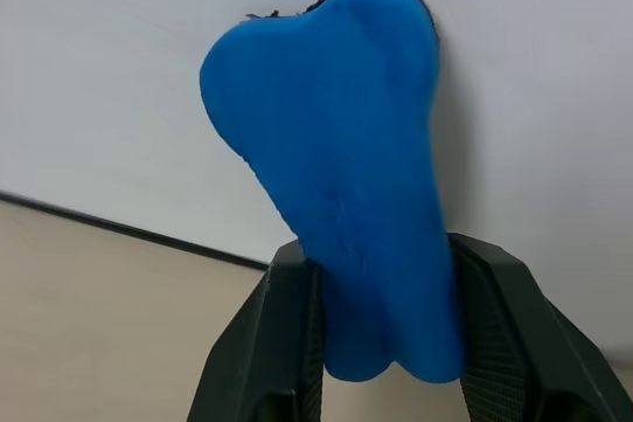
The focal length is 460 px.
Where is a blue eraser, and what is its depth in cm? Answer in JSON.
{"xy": [319, 95], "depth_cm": 7.2}
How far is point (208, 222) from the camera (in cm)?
12.4
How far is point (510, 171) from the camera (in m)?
0.095
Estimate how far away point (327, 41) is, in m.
0.069
